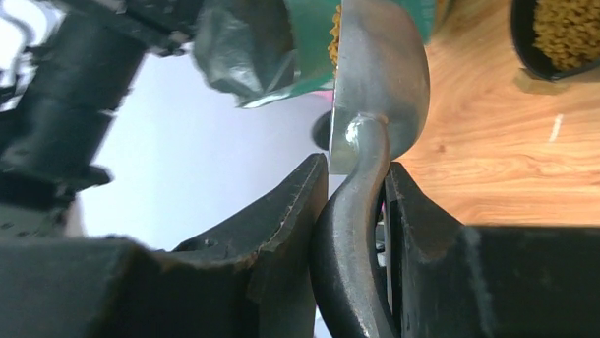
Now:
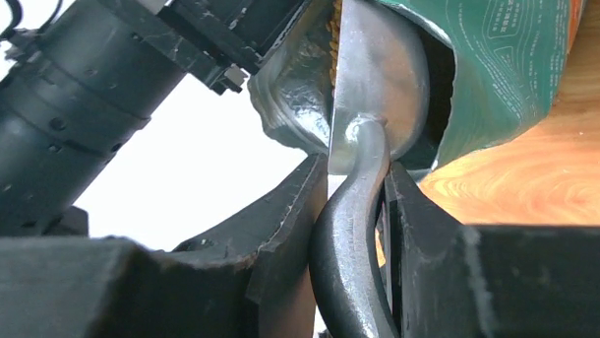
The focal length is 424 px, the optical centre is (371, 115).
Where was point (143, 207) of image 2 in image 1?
[152, 216]
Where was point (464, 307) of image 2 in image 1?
on the gripper
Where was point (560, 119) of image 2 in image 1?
[465, 36]
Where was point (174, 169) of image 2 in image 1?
[172, 178]
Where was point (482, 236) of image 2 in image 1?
on the gripper
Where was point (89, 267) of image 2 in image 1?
on the gripper
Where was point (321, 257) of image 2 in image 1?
on the gripper
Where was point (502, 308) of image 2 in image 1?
on the gripper
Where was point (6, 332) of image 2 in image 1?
on the gripper
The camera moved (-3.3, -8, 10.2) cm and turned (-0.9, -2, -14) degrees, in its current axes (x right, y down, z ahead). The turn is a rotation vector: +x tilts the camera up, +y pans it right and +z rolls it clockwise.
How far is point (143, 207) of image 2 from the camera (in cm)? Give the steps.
In image 1: (152, 216)
Lens distortion: small
Without the rotation = (152, 216) rotated by (0.9, 2, 14) degrees = (154, 154)
Parallax in y = 154 − 207 = -53 px
Pixels from centre = 154 − 115 = 39 px
Depth = (focal length × move down − pixels from centre × move ahead) / parallax = (424 × (-8) − 39 × 10.2) / (-53) = (-3392 − 397.8) / (-53) = -3789.8 / (-53) = 71.5 cm
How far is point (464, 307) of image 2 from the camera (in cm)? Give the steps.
In image 1: it moves with the camera, so can't triangulate
Depth ≈ 3.6 cm
